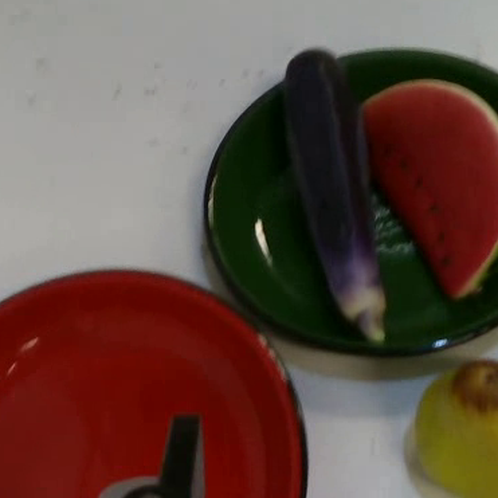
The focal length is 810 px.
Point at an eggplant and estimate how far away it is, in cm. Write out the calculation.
Location: (330, 173)
Opposite edges: (302, 205), (370, 190)
Size in the image = sqrt((370 - 302)**2 + (205 - 190)**2) = 70 px
True size ~ 4.2 cm
Distance = focal length * true size / size in the image = 810 * 4.2 / 70 = 48.6 cm
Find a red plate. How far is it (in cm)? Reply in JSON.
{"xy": [67, 414], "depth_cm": 49.1}
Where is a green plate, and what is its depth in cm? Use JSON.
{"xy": [262, 227], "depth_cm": 53.1}
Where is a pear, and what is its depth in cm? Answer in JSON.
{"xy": [491, 434], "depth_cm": 37.1}
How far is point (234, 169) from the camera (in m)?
0.535
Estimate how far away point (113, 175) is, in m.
0.581
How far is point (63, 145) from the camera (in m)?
0.602
